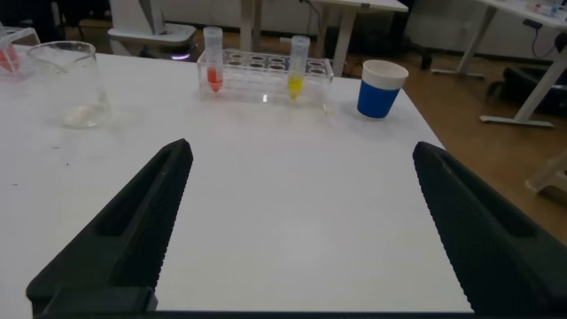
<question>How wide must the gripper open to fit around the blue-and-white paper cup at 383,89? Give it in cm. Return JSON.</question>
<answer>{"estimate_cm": 6.4}</answer>
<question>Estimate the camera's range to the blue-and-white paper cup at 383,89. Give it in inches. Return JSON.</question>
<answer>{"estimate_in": 19.6}</answer>
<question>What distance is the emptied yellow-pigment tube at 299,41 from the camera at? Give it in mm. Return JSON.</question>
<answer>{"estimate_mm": 488}</answer>
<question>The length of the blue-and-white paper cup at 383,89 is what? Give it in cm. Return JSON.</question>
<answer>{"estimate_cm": 10.6}</answer>
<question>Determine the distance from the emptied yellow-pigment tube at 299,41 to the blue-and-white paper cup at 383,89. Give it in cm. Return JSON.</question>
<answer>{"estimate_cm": 16.6}</answer>
